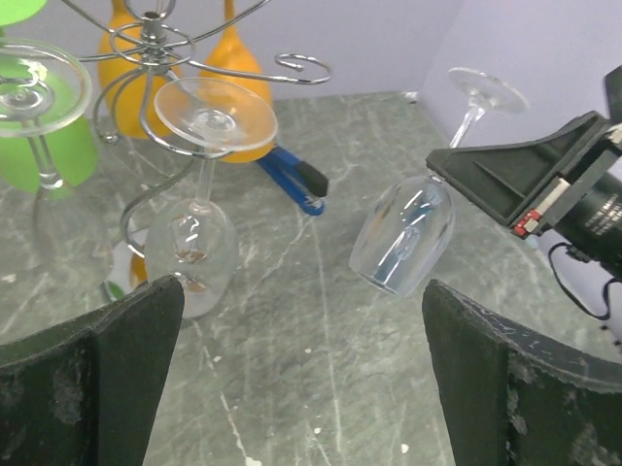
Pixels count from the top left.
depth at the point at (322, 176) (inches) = 25.2
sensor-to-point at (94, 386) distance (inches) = 3.6
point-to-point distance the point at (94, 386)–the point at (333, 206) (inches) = 24.0
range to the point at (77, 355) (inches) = 3.4
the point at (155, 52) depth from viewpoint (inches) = 11.5
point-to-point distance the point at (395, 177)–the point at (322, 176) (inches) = 7.6
